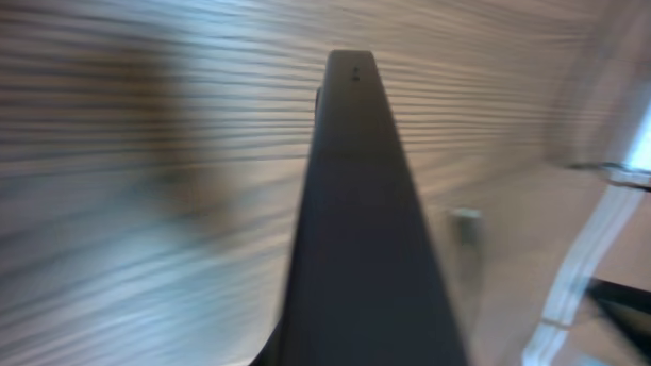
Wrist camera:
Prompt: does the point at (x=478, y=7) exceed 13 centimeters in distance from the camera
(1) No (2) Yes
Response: 2

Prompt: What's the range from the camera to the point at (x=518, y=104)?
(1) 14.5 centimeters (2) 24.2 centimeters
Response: 2

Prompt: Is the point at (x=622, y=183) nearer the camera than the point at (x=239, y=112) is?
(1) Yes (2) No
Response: 2

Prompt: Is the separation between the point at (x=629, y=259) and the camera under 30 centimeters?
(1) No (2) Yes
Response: 1

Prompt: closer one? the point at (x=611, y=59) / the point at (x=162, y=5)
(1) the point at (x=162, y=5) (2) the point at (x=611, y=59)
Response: 1

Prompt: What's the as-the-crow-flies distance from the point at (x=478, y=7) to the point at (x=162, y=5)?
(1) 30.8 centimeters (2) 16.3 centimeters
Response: 2

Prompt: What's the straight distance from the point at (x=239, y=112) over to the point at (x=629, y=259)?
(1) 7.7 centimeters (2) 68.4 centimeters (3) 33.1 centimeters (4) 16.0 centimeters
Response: 2

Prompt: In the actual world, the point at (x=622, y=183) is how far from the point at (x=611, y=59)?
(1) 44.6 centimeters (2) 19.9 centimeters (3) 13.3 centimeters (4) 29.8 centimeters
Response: 2

